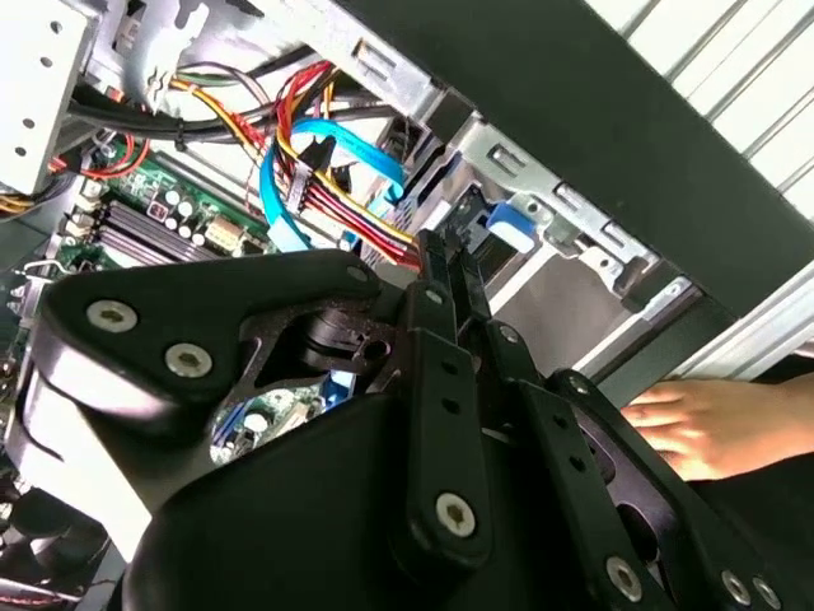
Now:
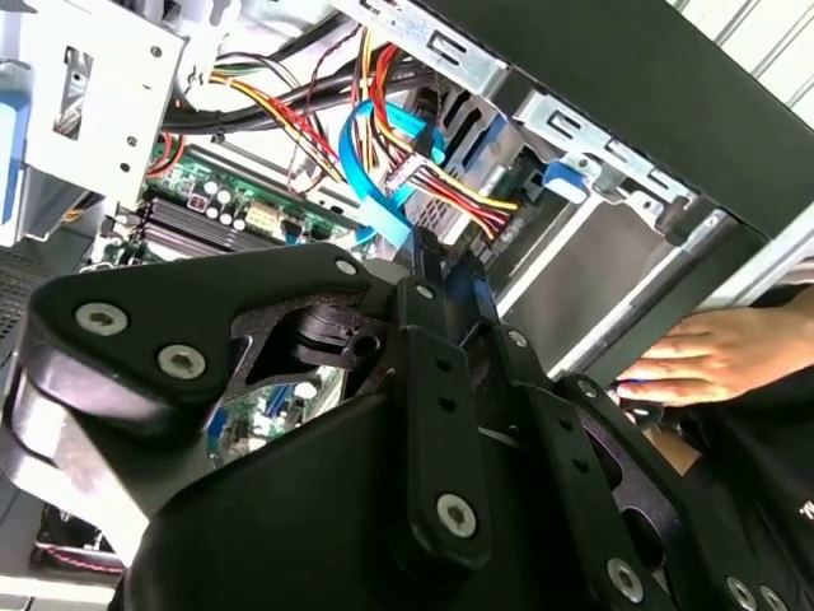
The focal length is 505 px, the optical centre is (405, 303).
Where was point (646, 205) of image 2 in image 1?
[603, 263]
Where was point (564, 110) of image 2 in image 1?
[507, 144]
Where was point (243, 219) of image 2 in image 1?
[203, 234]
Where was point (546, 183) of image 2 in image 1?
[490, 226]
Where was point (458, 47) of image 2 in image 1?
[387, 61]
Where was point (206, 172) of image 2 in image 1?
[171, 181]
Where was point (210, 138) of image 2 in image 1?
[173, 145]
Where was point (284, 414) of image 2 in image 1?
[230, 445]
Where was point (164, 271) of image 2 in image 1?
on the gripper
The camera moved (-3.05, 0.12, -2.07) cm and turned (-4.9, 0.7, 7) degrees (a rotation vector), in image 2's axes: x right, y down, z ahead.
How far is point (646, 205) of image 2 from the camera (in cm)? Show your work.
Same point in image 1: (603, 263)
Lens distortion: small
With the camera's turn undone = (603, 263) rotated by (4.9, -0.7, -7) degrees = (589, 196)
Shift in x = 589 - 646 = -57 px
Pixels from centre = 589 - 405 = 184 px
Depth = (focal length * move right - pixels from centre * move ahead) / shift = (505 * (-3.05) - 184 * (-2.07)) / (-57) = (-1540.25 - (-380.88)) / (-57) = -1159.37 / (-57) = 20.3 cm
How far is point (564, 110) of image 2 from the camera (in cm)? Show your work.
Same point in image 1: (507, 144)
Lens distortion: small
With the camera's turn undone = (507, 144) rotated by (4.9, -0.7, -7) degrees = (480, 84)
Shift in x = 480 - 564 = -84 px
Pixels from centre = 480 - 405 = 75 px
Depth = (focal length * move right - pixels from centre * move ahead) / shift = (505 * (-3.05) - 75 * (-2.07)) / (-84) = (-1540.25 - (-155.25)) / (-84) = -1385 / (-84) = 16.5 cm
